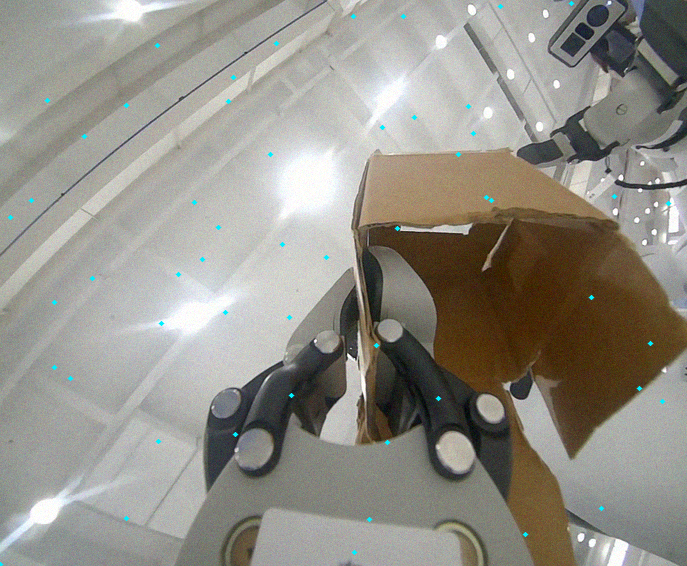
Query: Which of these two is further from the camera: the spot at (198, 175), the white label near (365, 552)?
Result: the spot at (198, 175)
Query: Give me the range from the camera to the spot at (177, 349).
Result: 3.99m
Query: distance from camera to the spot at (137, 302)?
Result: 3.78m
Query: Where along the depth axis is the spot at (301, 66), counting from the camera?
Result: 3.93m
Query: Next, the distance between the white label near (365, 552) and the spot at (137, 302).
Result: 4.69m
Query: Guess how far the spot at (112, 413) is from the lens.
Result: 3.90m
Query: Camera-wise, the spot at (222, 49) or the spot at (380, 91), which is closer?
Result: the spot at (222, 49)
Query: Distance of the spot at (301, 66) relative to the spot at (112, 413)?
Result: 5.91m
